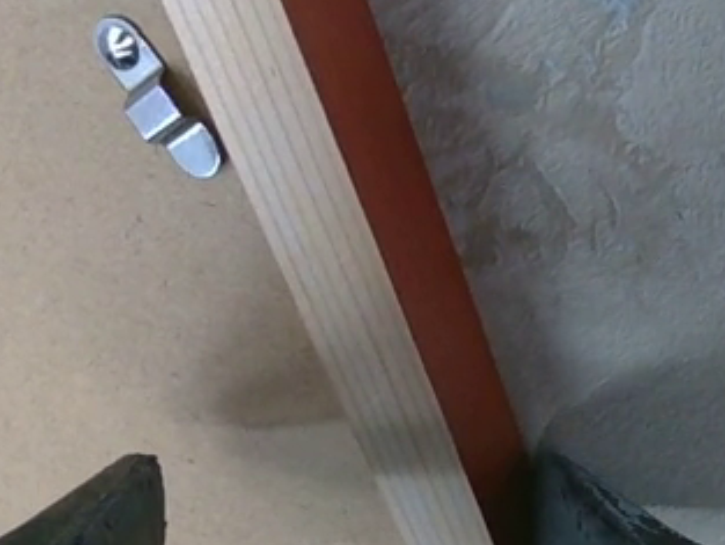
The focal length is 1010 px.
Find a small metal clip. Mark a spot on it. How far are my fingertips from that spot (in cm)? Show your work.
Where the fingertips would meet: at (344, 483), depth ≈ 14.8 cm
Small metal clip: at (137, 68), depth ≈ 13.3 cm
Ahead = object depth − fingertip depth = 13.3 − 14.8 = -1.5 cm
Right of the fingertips ≈ -2.7 cm
Down from the fingertips ≈ -5.7 cm
Total distance = √(ahead² + right² + down²) = √((-1.5)² + (-2.7)² + (-5.7)²) = 6.5 cm
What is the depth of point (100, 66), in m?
0.138
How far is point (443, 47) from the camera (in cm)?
11.9
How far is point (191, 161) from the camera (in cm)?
13.7
